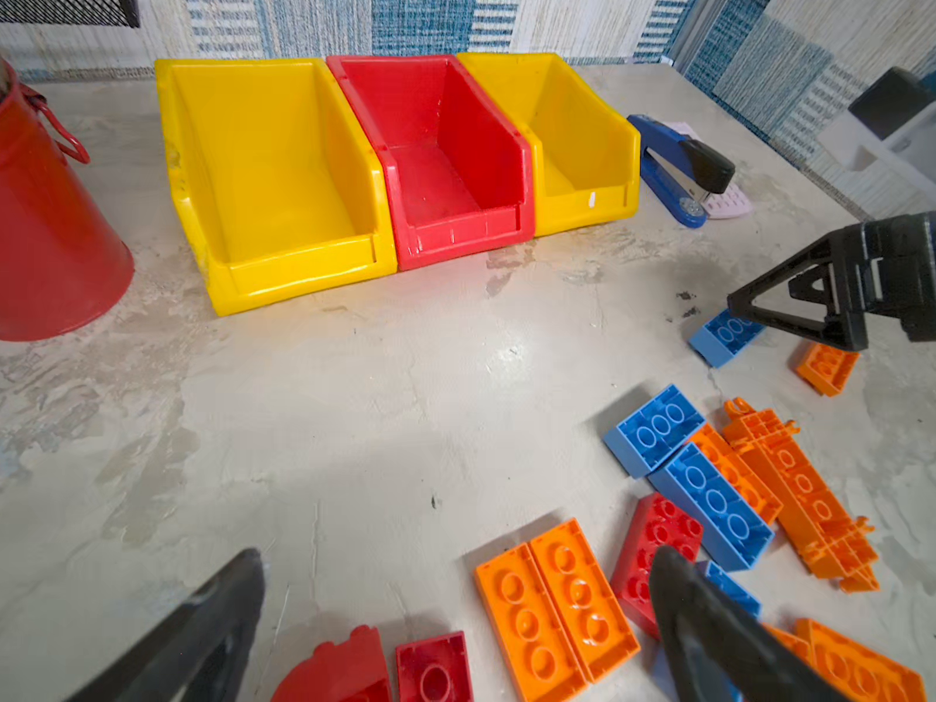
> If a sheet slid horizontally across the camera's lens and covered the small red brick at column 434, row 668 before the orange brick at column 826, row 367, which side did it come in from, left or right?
left
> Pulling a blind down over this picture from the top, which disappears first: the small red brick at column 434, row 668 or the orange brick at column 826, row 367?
the orange brick
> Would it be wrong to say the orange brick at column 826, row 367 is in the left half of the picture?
yes
